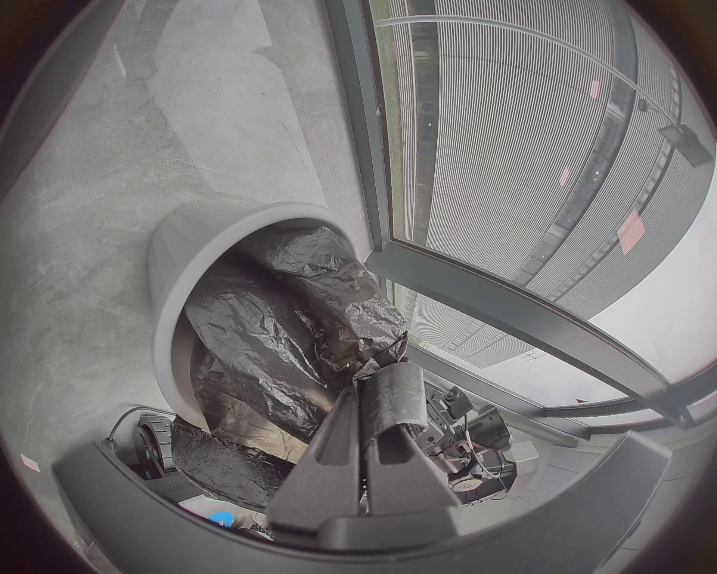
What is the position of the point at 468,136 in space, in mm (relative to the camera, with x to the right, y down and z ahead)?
(266, -369, 355)

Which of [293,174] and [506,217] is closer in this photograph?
[293,174]

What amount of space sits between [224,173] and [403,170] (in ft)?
1.638

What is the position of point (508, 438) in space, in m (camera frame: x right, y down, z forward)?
(0.191, 0.191, 0.167)

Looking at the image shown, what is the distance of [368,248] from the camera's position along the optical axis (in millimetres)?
783

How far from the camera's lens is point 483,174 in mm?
412

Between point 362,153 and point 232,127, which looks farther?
point 362,153

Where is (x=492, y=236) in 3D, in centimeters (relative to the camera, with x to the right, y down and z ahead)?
(43.9, -16.8, 54.6)

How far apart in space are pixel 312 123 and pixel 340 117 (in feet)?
0.310

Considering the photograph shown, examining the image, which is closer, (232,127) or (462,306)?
(232,127)

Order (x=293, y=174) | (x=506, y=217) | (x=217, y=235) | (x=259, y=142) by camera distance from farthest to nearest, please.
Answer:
(x=506, y=217)
(x=293, y=174)
(x=259, y=142)
(x=217, y=235)

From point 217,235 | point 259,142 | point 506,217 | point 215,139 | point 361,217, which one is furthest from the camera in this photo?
point 361,217

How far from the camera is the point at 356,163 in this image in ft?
1.620

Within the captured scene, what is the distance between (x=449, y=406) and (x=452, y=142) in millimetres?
569

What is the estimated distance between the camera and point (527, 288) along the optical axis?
1.955 feet

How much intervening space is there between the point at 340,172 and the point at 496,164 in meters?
0.405

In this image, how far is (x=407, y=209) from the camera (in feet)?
2.183

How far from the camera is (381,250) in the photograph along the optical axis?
2.657 ft

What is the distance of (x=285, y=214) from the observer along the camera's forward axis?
109 millimetres

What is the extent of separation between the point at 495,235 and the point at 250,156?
0.685 m

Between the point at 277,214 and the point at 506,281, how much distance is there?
815 millimetres

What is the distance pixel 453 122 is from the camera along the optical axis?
1.131 ft

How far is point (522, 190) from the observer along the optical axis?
37.5cm
